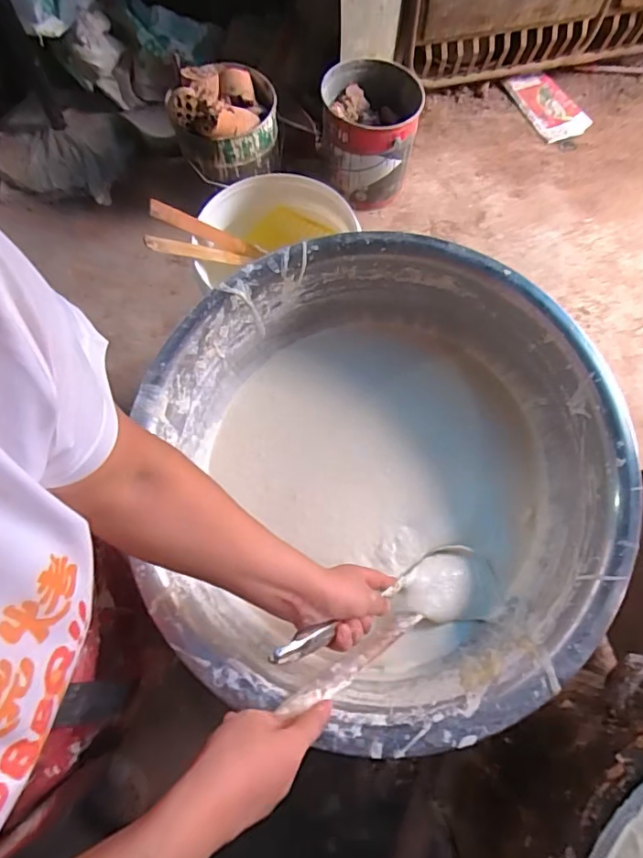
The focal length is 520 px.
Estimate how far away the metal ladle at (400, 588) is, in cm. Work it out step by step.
Opposite edges: (271, 654), (471, 600)
Actual size ~ 21.7 cm
Size in the image = sqrt((471 - 271)**2 + (654 - 600)**2) = 207 px
Depth = focal length * actual size / size in the image = 520 * 21.7 / 207 = 54.5 cm
